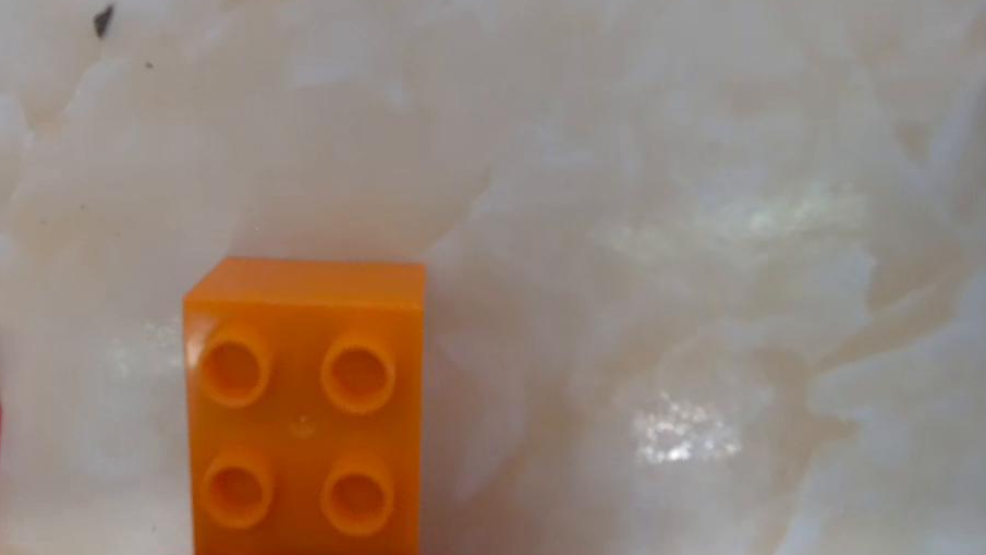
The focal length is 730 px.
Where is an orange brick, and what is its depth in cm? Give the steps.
Pixel: (300, 330)
Edges: (188, 408), (420, 413)
Size in the image = √((420 - 188)² + (413 - 408)²) = 232 px
Real size ≈ 2.8 cm
Depth = focal length × real size / size in the image = 730 × 2.8 / 232 = 8.8 cm
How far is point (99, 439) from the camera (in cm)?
12.2
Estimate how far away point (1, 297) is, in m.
0.119
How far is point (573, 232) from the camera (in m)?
0.110
